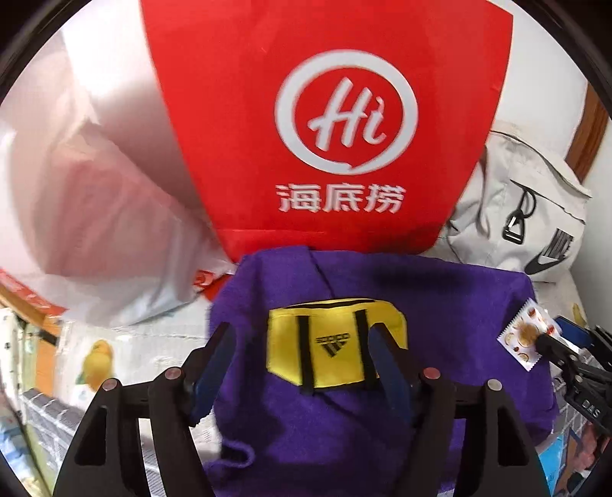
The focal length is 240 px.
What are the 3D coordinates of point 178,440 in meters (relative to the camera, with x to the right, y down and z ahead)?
(-0.033, 0.047, 0.043)

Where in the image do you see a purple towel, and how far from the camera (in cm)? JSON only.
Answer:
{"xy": [344, 427], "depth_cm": 15.4}

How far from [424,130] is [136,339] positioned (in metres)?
0.315

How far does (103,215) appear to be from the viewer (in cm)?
11.7

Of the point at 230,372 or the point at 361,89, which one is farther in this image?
the point at 230,372

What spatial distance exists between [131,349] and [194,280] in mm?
109

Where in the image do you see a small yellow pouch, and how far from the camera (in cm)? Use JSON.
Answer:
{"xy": [334, 344], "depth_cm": 17.5}

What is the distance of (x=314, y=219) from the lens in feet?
0.621

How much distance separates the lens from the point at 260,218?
0.623 ft

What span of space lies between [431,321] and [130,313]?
0.289 m

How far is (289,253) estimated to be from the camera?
0.676ft

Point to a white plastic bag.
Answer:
(96, 210)

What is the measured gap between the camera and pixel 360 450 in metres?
0.141

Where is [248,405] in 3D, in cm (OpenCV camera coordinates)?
(-4.0, 10.3, 14.7)

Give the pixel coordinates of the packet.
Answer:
(523, 340)

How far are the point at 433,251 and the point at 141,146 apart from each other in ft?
1.201

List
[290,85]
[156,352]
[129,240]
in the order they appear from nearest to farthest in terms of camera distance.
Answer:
[290,85]
[129,240]
[156,352]

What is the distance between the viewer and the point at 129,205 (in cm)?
13.8

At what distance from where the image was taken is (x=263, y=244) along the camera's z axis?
0.709 feet

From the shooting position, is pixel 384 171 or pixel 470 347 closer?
pixel 384 171

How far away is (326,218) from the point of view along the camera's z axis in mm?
187
